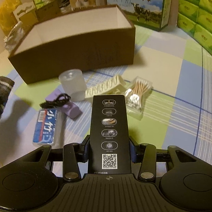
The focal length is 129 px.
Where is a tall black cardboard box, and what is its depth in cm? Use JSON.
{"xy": [109, 134], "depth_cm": 11.8}
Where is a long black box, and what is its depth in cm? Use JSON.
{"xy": [108, 125], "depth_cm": 12.4}
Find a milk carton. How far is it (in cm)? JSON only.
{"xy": [137, 7], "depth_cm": 40.5}
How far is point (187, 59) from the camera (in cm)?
34.8
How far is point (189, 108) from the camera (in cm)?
26.1
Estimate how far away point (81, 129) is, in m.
0.259
